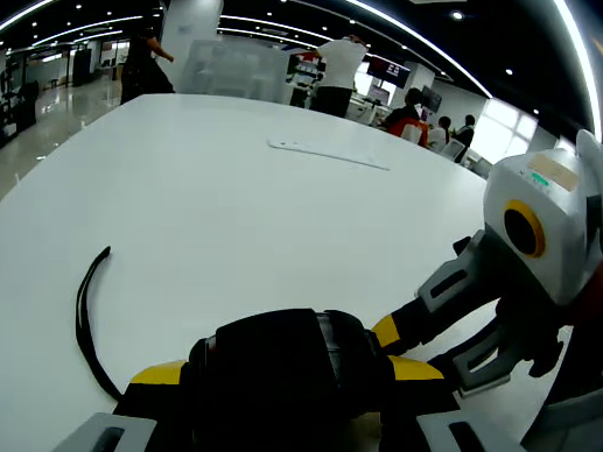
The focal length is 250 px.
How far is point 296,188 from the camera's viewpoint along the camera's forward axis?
0.329 m

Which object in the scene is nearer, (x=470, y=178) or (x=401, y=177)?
(x=401, y=177)

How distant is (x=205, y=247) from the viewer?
20.5cm

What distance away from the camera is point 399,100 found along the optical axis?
5735mm

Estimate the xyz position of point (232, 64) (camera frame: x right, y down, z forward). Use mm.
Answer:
(-302, -728, 903)

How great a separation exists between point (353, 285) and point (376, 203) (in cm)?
17.9

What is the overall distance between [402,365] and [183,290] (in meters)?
0.154

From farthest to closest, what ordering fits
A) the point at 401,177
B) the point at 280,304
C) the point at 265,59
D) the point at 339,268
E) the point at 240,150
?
the point at 265,59 → the point at 401,177 → the point at 240,150 → the point at 339,268 → the point at 280,304

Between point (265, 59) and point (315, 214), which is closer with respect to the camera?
point (315, 214)

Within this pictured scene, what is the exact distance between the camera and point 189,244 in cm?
20.4

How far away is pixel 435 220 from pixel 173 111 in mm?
649

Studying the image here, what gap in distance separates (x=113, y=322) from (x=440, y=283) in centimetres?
22.8

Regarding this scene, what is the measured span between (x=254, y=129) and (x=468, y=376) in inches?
21.08

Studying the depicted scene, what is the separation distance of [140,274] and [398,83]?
6.906 meters

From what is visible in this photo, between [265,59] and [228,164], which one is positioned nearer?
[228,164]

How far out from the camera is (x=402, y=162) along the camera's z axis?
23.89 inches

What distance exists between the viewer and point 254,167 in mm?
351

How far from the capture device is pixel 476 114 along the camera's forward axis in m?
4.861

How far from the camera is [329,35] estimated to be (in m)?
4.884

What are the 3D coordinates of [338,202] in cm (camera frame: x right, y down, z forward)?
(5.0, -3.2, 32.9)

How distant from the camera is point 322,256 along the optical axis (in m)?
0.234

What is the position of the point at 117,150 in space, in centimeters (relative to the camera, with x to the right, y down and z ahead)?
(-30.3, -13.0, 31.2)

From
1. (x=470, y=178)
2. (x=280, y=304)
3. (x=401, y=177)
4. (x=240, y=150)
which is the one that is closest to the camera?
(x=280, y=304)
